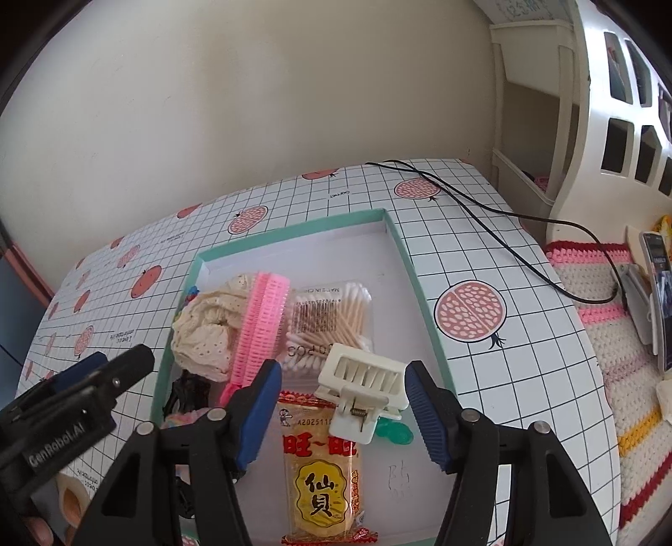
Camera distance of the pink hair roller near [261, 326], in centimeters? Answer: I'd estimate 16 cm.
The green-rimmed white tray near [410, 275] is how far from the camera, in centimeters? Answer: Roughly 21 cm from the viewpoint.
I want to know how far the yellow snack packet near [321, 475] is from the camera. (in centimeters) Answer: Looks like 11 cm.
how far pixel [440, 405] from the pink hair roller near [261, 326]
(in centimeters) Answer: Around 12 cm.
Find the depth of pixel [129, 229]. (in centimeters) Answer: 53 cm or so.
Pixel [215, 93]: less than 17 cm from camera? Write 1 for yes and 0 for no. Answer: 0
